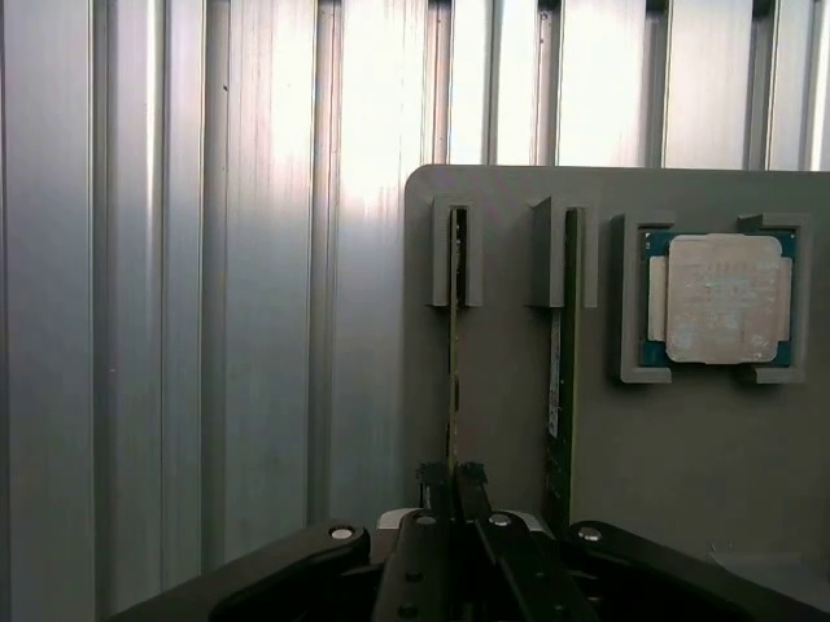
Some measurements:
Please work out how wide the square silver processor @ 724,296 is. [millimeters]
48 mm
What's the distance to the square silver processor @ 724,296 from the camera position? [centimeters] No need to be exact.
17 cm
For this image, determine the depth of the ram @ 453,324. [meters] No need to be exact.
0.17 m
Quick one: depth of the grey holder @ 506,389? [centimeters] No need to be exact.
18 cm
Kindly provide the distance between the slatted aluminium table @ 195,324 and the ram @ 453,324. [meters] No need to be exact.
0.09 m
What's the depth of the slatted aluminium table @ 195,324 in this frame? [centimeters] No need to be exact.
18 cm
